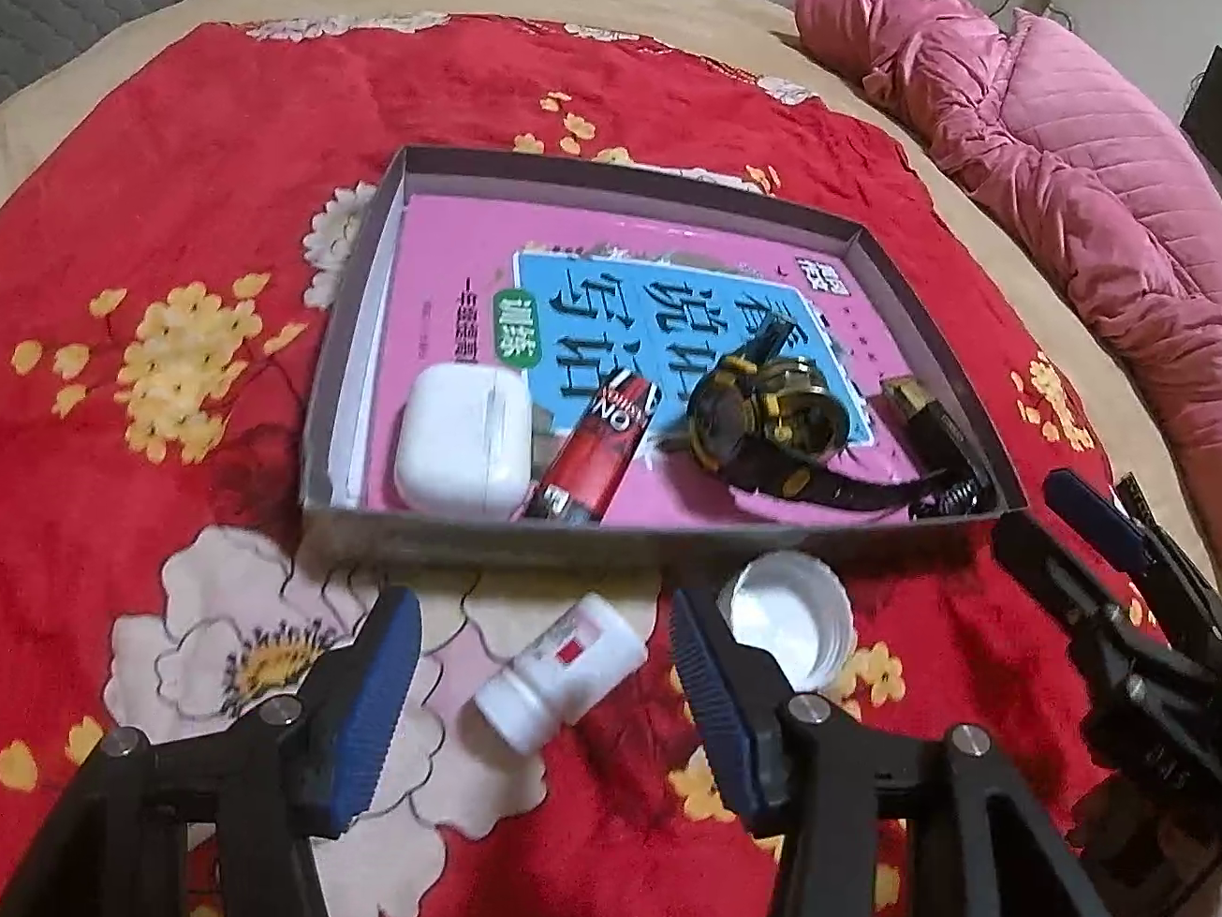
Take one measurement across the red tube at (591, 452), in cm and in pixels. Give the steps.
Actual span ≈ 2.4 cm
Opposite edges: (567, 437), (625, 474)
Span in the image = sqrt((625 - 567)^2 + (474 - 437)^2) = 69 px
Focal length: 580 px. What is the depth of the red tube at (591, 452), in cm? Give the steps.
Depth = focal length * actual span / span in the image = 580 * 2.4 / 69 = 20.2 cm
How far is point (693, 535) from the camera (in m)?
0.17
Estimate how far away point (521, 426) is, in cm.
19.2
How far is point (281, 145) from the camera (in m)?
0.30
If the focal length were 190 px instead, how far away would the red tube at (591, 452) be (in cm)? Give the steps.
Depth = focal length * actual span / span in the image = 190 * 2.4 / 69 = 6.6 cm
